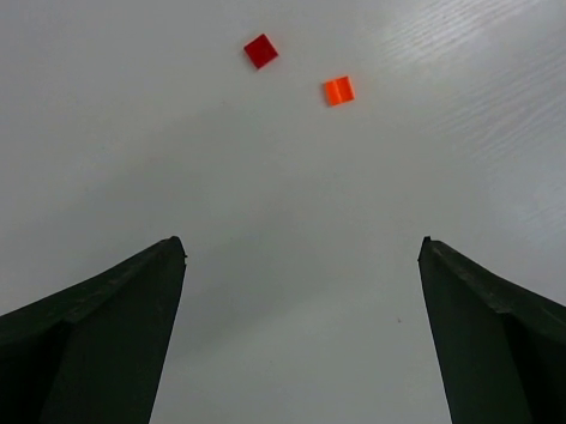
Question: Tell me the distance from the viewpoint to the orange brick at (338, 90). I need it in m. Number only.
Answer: 0.296

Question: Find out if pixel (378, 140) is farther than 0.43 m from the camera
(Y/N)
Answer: N

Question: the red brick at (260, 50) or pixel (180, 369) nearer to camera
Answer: red brick at (260, 50)

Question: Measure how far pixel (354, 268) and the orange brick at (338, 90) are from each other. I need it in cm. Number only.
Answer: 12.3

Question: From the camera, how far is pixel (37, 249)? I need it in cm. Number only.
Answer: 35.2

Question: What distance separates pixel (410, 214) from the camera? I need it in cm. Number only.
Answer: 31.5

